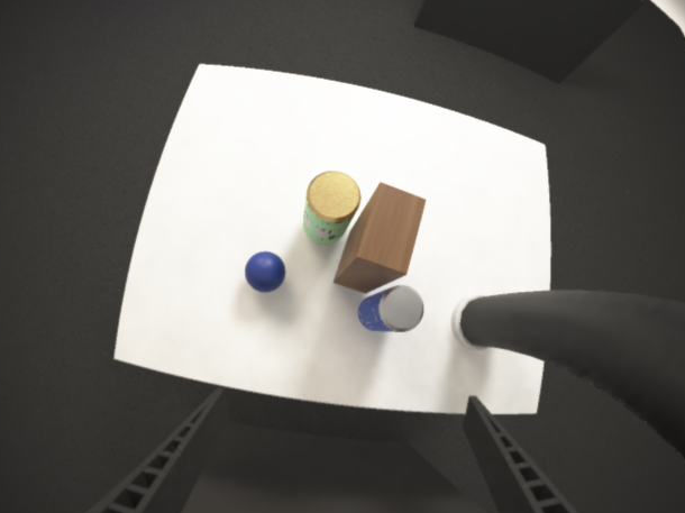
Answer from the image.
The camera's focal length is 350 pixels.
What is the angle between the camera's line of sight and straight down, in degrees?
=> 14 deg
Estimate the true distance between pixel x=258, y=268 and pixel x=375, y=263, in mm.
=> 181 millimeters
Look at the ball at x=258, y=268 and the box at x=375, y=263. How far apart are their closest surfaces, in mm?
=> 69 millimeters
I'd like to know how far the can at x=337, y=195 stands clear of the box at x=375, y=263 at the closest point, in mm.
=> 6 millimeters
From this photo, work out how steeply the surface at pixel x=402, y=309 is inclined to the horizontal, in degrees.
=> 0 deg
